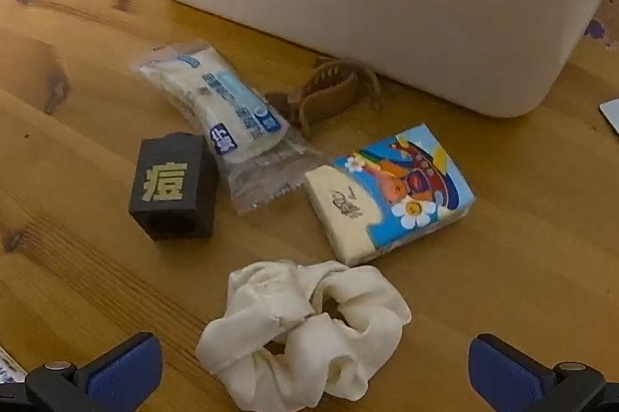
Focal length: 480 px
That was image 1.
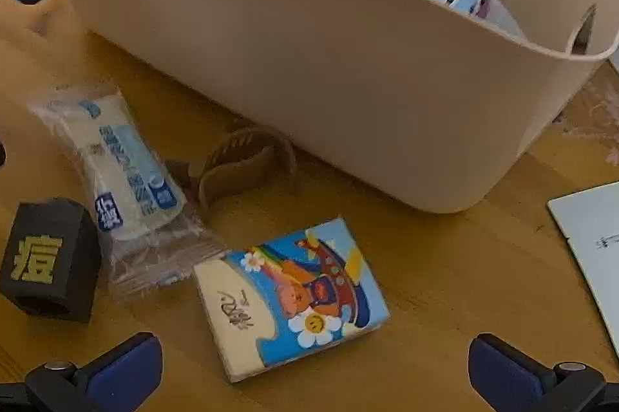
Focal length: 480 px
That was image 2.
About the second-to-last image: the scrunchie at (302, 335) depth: 17.4 centimetres.
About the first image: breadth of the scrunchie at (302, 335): 7.9 centimetres.
